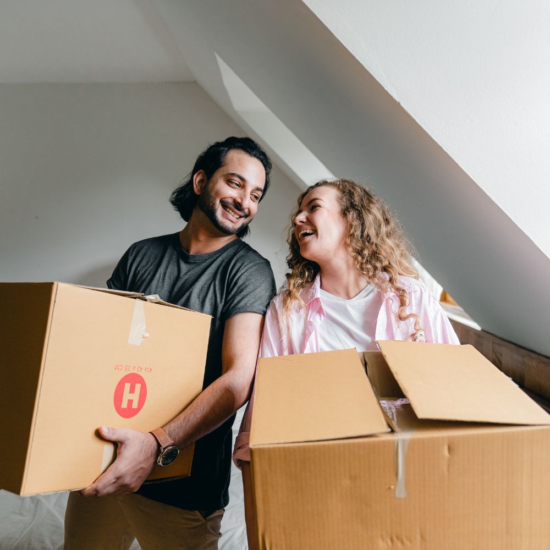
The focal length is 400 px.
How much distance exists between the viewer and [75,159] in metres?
2.76

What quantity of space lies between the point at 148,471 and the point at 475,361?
64 centimetres

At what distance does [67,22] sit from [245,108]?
39.7 inches

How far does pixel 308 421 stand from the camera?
52 cm

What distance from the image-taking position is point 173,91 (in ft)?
9.17

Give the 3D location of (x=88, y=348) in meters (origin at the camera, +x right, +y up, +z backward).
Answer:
(-0.32, -0.13, -0.70)

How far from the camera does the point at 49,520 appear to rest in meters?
1.69

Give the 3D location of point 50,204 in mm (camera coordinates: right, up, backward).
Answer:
(-1533, 478, -2760)

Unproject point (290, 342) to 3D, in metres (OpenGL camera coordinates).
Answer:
(0.04, -0.17, -1.02)

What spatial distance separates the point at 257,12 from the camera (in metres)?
1.16

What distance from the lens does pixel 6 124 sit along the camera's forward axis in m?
2.73

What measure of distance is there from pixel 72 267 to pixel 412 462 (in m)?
2.77

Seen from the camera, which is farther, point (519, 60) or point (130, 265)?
point (130, 265)

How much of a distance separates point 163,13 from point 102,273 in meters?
1.63

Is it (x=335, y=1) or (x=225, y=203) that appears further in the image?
(x=225, y=203)

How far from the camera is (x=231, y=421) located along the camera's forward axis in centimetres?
109

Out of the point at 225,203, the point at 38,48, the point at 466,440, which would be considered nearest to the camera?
the point at 466,440

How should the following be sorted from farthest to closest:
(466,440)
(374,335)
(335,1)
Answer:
(374,335)
(335,1)
(466,440)

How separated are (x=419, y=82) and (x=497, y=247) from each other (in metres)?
0.49

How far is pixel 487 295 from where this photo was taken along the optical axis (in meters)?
1.41

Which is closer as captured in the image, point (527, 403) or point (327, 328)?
point (527, 403)

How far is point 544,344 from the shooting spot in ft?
4.02

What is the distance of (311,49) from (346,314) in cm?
71
